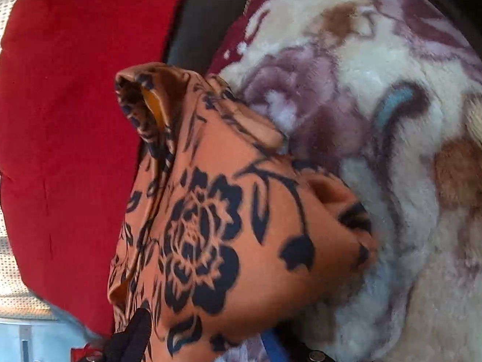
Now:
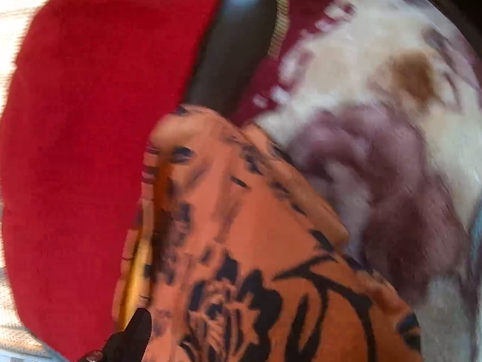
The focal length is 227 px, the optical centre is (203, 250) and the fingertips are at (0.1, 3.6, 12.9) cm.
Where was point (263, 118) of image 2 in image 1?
[230, 67]
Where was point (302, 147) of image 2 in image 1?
[251, 85]
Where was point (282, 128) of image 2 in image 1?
[240, 74]
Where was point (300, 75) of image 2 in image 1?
[259, 30]
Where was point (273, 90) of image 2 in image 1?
[239, 45]
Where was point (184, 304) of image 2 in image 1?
[167, 220]
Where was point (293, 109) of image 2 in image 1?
[249, 57]
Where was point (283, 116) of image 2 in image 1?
[242, 64]
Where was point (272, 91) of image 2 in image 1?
[239, 46]
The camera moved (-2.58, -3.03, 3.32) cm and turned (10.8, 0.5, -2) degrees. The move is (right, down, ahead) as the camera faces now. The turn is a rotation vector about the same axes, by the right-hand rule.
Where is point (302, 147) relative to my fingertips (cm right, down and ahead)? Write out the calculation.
In image 1: (251, 85)
Lens distortion: noticeable, but triangulation still works here
Without the rotation = (251, 85) rotated by (-10.8, -0.5, 2) degrees = (248, 145)
Parallax in x = 248 - 302 = -54 px
Pixels from centre = 248 - 203 = 45 px
Depth = (focal length * move right - pixels from centre * move ahead) / parallax = (227 * (-2.58) - 45 * 3.32) / (-54) = (-585.66 - 149.4) / (-54) = -735.06 / (-54) = 13.6 cm
Right of the camera ≈ 6.9 cm
Down from the camera ≈ -7.3 cm
From the fingertips = (right, down, depth) - fingertips = (6.9, -7.3, 13.6) - (0.1, 3.6, 12.9) = (6.8, -10.9, 0.7) cm
Between the fingers? no
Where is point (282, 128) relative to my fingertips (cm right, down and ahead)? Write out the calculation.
In image 1: (240, 74)
Lens distortion: noticeable, but triangulation still works here
Without the rotation = (240, 74) rotated by (-10.8, -0.5, 2) degrees = (239, 136)
Parallax in x = 239 - 282 = -43 px
Pixels from centre = 239 - 203 = 36 px
Depth = (focal length * move right - pixels from centre * move ahead) / parallax = (227 * (-2.58) - 36 * 3.32) / (-43) = (-585.66 - 119.52) / (-43) = -705.18 / (-43) = 16.4 cm
Right of the camera ≈ 6.7 cm
Down from the camera ≈ -10.3 cm
From the fingertips = (right, down, depth) - fingertips = (6.7, -10.3, 16.4) - (0.1, 3.6, 12.9) = (6.6, -13.9, 3.5) cm
Between the fingers? no
